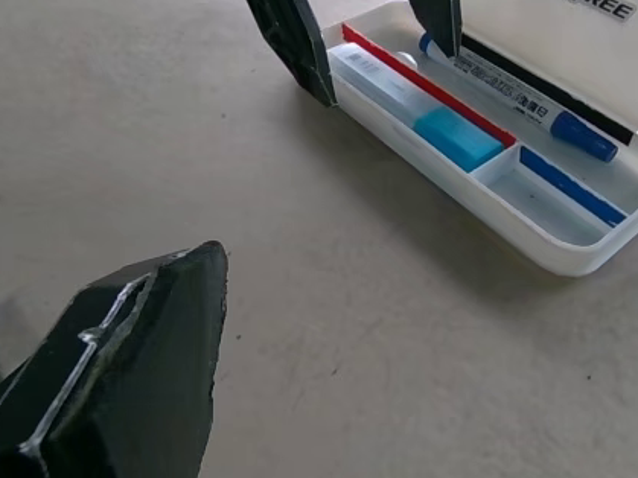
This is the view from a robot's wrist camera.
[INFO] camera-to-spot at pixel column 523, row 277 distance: 23.7 cm
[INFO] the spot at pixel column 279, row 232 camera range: 25.9 cm
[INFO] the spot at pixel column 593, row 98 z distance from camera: 28.6 cm
